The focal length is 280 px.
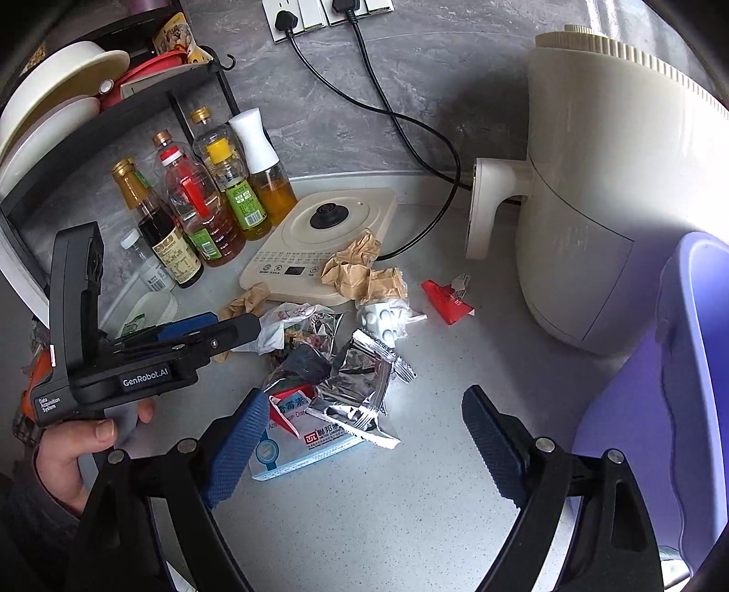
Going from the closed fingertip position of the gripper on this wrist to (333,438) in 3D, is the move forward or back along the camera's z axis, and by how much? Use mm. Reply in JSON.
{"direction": "forward", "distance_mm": 67}

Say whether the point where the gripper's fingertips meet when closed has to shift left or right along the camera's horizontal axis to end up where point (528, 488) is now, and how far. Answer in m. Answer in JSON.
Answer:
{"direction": "right", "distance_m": 0.044}

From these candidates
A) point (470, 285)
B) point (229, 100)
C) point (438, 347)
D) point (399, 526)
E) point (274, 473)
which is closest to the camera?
point (399, 526)

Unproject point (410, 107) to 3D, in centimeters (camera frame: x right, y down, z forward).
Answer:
(6.1, -27.2, 29.7)

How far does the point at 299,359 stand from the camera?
0.701 feet

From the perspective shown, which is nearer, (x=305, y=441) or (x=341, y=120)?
(x=305, y=441)

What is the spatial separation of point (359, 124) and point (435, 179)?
0.138m

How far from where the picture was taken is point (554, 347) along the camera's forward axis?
0.715ft

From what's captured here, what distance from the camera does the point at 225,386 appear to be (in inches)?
10.69

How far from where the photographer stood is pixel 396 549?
15.0 centimetres

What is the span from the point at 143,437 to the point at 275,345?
0.249 meters

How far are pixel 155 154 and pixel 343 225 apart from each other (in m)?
0.393

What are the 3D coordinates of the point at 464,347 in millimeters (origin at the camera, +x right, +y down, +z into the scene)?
(92, 32, 244)

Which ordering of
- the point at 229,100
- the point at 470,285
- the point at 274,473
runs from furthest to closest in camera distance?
the point at 229,100 → the point at 470,285 → the point at 274,473

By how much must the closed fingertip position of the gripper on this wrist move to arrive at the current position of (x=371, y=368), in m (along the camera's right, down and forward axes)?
(0.005, 0.006, 0.083)

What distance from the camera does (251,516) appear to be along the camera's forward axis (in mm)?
181

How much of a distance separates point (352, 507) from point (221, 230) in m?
0.412

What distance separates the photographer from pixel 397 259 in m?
0.333

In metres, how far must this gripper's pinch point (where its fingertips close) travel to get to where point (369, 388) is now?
0.071

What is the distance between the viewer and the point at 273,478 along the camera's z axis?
202 millimetres

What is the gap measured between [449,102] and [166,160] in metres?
0.398

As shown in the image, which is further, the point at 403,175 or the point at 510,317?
the point at 403,175

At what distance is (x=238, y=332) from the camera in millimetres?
166

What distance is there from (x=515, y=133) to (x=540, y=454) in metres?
0.372

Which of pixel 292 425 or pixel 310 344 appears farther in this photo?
pixel 310 344

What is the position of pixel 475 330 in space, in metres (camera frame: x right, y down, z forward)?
(0.105, 0.017, 0.251)

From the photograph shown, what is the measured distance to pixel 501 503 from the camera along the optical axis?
0.503ft
